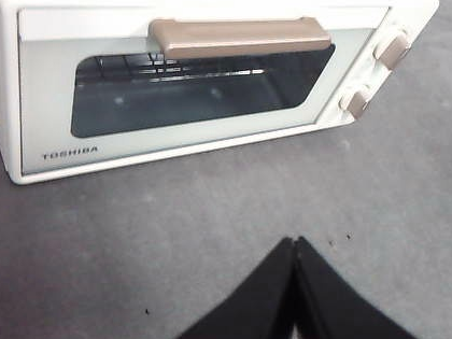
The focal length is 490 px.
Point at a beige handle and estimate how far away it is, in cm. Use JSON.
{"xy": [183, 40], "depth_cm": 31.1}
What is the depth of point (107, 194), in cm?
43.2
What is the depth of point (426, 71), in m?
0.77
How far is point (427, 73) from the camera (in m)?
0.76
